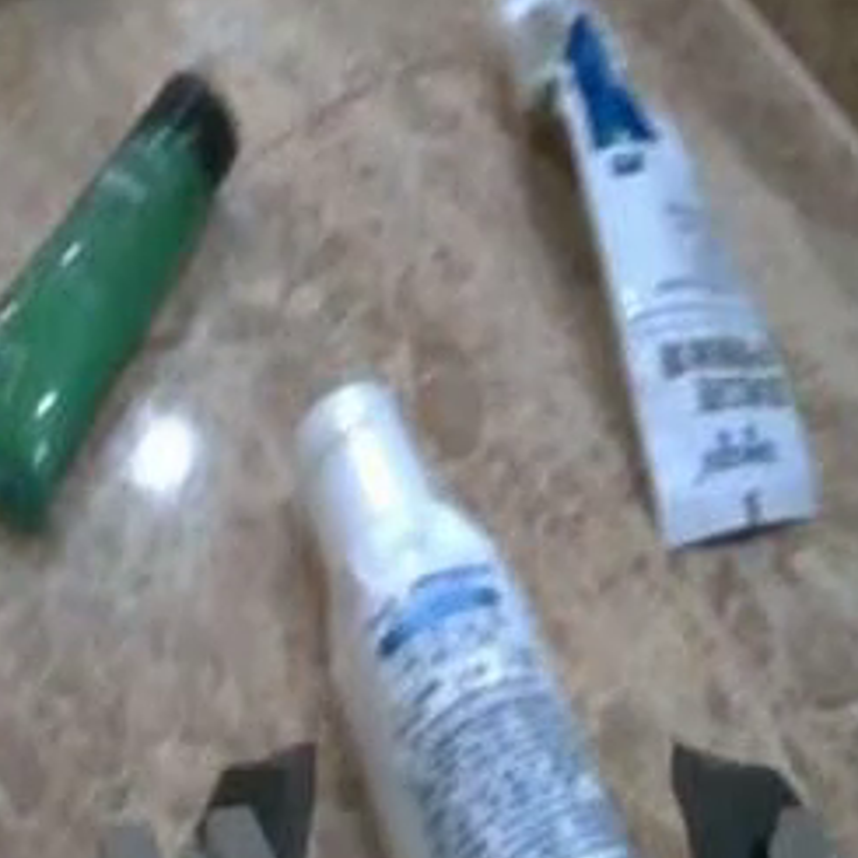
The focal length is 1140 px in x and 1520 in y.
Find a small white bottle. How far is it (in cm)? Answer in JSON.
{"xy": [495, 817], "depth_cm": 19.8}
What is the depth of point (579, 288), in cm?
32.5
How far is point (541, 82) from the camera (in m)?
0.328
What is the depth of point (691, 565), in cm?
28.4
